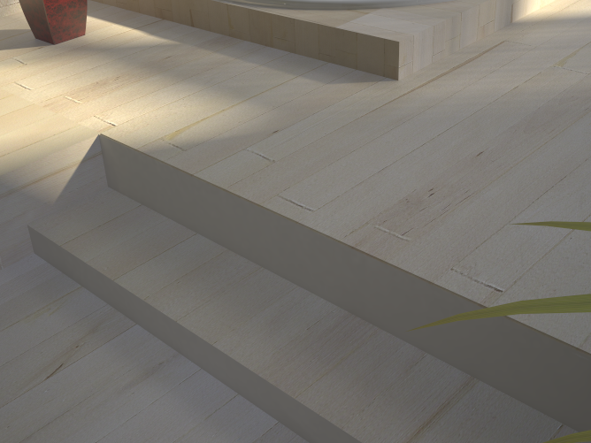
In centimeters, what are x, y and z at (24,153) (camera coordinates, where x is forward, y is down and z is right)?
(210, -19, -74)

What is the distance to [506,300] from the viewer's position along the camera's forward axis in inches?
58.3

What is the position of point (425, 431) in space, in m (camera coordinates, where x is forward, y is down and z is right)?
(1.44, 0.38, 0.23)

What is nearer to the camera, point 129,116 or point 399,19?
point 129,116

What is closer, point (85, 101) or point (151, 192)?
point (151, 192)

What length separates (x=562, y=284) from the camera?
152 cm

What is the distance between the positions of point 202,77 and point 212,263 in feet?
2.75

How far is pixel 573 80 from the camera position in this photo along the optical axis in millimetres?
2349

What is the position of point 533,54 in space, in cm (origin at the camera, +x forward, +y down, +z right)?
(255, -54, 76)

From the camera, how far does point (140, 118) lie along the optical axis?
89.0 inches

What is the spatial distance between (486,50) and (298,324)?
1339mm

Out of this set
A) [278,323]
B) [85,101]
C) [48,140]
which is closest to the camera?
[278,323]

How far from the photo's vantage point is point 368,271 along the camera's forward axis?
164 centimetres

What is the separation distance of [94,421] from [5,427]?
184 millimetres

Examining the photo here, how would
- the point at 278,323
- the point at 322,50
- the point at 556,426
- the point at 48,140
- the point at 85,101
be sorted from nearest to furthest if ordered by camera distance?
the point at 556,426 → the point at 278,323 → the point at 48,140 → the point at 85,101 → the point at 322,50

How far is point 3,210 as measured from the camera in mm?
2036

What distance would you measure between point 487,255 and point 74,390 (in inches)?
36.1

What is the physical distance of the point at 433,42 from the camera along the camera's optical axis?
8.17ft

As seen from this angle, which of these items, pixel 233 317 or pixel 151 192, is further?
pixel 151 192

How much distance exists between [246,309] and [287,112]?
71cm

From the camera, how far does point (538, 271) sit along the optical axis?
156cm

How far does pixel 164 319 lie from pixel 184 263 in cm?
19

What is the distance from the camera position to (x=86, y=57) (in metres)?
2.75
